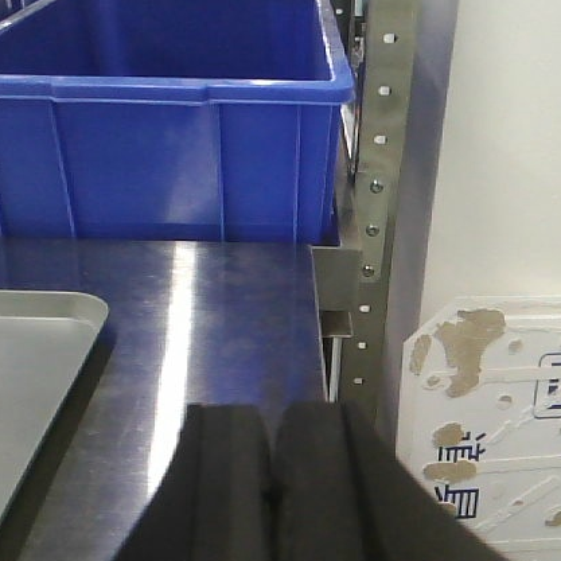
1. Relative to my fingertips, how far to the side is the tray? Use a full sentence.
Measured sideways from the fingers, the position of the tray is 13.0cm left.
2. Is the tray beyond where the jaws end up after a 50cm advance along their pointing direction?
no
